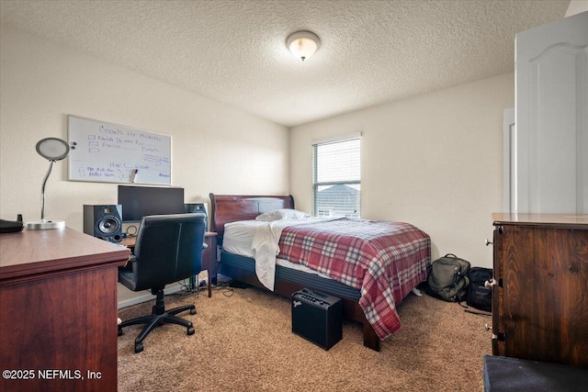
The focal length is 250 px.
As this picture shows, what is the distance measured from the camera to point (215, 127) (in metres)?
3.53

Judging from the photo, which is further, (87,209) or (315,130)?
(315,130)

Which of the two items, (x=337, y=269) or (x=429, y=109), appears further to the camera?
(x=429, y=109)

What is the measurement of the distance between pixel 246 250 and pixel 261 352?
4.24 feet

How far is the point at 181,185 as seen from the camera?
3148 millimetres

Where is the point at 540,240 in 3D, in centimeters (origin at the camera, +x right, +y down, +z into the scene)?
(87, 16, 89)

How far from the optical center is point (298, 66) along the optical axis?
265 centimetres

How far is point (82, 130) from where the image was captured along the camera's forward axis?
2.40 m

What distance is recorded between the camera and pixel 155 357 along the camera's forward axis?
1.77 m

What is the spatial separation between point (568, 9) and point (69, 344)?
3294mm

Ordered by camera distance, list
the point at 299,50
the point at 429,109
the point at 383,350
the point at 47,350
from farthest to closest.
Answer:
the point at 429,109 → the point at 299,50 → the point at 383,350 → the point at 47,350

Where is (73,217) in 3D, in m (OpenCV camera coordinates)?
(-2.06, 0.20, 2.35)

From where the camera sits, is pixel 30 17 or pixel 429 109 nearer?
pixel 30 17

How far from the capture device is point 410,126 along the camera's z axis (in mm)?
3441

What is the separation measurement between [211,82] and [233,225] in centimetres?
175

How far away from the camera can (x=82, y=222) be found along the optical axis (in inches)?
94.8

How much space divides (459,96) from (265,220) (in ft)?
9.53

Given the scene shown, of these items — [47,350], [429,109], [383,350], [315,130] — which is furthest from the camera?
[315,130]

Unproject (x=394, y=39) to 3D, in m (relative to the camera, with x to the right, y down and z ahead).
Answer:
(0.87, -1.36, 2.19)

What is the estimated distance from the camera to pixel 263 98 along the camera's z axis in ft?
11.4

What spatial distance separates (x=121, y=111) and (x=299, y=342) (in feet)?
9.29

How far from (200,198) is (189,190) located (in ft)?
0.62

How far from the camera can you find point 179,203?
291 centimetres
